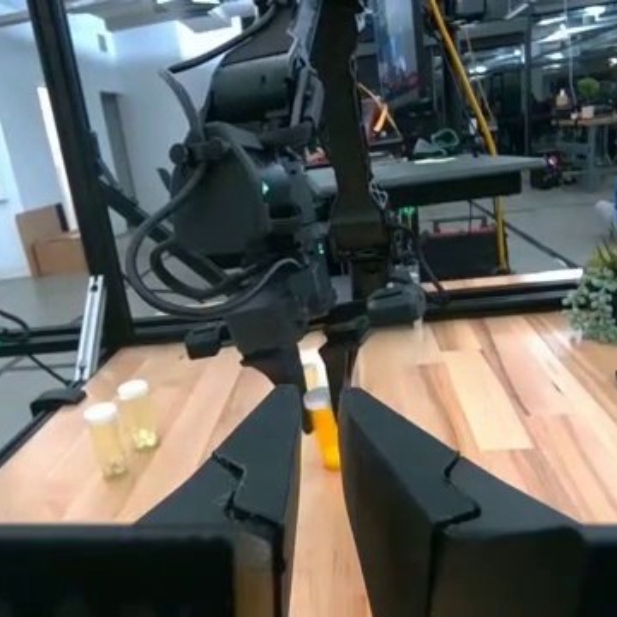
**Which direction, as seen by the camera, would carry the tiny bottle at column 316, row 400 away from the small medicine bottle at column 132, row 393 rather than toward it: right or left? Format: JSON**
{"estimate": "right"}

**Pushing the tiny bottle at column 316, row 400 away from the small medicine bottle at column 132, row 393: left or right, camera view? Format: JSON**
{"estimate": "right"}

